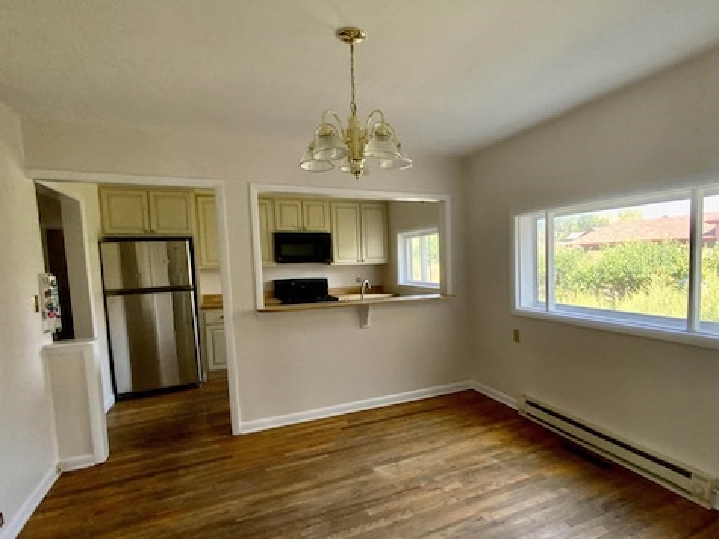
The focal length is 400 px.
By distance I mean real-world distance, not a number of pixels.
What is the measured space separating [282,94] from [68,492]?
282cm

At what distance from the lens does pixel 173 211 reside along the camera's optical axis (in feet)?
15.3

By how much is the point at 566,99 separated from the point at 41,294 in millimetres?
3734

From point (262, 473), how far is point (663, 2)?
329 cm

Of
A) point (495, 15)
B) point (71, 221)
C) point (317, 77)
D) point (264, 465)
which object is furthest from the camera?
point (71, 221)

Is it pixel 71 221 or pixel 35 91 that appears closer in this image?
pixel 35 91

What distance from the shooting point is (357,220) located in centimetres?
567

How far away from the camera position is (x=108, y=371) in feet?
14.2

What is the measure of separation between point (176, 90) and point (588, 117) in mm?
2611

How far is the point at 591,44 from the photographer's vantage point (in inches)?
75.1

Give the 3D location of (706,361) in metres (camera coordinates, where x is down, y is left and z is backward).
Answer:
(0.50, -1.90, -1.98)

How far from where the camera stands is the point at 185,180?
3.21 metres

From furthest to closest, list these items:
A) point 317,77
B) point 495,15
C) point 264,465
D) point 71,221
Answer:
point 71,221 → point 264,465 → point 317,77 → point 495,15

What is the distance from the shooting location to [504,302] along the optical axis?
11.7 feet

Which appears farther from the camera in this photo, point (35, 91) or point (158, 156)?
point (158, 156)

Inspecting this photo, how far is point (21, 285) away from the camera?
8.84 ft

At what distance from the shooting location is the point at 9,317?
8.14 ft

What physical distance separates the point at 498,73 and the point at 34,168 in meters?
3.04

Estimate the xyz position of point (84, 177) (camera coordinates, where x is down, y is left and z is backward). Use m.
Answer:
(-0.62, 1.87, -3.03)

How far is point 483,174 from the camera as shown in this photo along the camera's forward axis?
3.76 m

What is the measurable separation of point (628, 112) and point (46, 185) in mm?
4031

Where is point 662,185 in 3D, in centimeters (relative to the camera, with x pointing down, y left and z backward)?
(-49, -177, -219)

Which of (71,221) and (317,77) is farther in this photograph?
(71,221)
